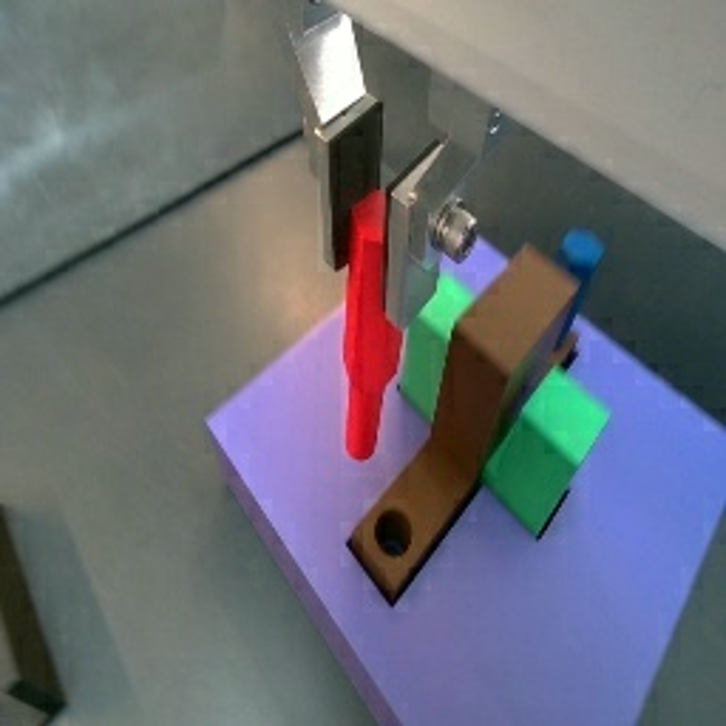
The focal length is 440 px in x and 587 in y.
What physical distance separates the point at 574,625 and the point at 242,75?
48.6 cm

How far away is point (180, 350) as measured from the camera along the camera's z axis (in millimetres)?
356

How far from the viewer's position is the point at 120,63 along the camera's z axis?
0.42 meters

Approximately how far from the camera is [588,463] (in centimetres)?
25.4

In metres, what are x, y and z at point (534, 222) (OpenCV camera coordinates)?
(0.161, -0.094, 0.395)

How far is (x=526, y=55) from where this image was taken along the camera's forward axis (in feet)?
0.22

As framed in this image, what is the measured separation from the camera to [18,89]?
38.3 cm

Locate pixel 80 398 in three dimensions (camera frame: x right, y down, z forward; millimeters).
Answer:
(-207, 20, 331)

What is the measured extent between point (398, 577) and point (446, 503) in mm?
39

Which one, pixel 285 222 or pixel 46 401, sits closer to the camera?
pixel 46 401

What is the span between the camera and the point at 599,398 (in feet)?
0.91

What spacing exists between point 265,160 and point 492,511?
1.262ft

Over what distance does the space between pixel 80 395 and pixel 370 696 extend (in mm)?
266

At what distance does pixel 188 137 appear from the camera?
45.1cm

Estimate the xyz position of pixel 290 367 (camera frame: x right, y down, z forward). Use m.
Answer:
(-0.041, 0.002, 0.282)

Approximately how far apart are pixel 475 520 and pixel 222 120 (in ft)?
1.32

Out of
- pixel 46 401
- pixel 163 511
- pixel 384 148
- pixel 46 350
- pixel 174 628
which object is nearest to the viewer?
pixel 174 628

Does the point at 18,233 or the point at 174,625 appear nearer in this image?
the point at 174,625

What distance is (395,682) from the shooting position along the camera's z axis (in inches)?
7.73

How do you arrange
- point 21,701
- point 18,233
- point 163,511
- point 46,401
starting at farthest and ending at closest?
point 18,233 > point 46,401 > point 163,511 > point 21,701

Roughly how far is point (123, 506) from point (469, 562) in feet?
0.73

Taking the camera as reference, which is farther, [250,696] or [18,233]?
[18,233]

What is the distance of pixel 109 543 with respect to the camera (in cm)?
27.8
